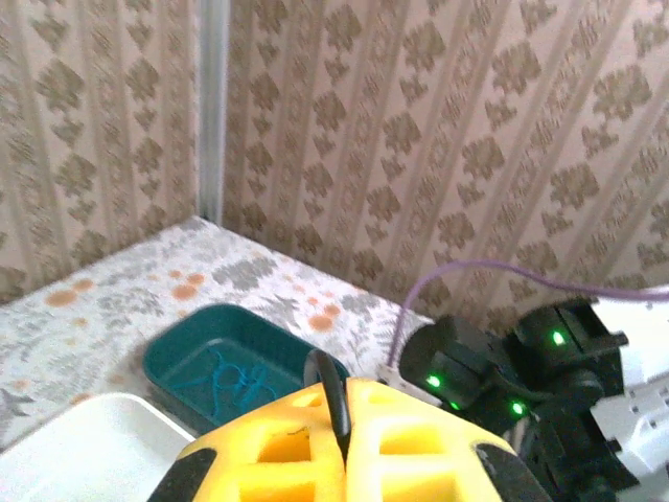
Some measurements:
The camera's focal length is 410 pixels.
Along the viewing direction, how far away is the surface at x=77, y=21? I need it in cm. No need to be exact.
Close to 56cm.

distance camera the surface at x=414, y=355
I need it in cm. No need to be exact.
Depth: 37cm.

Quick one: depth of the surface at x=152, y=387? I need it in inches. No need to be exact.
Its depth is about 19in.

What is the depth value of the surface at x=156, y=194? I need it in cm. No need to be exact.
Approximately 81cm.

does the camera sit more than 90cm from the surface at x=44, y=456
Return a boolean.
false

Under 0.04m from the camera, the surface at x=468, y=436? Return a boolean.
false

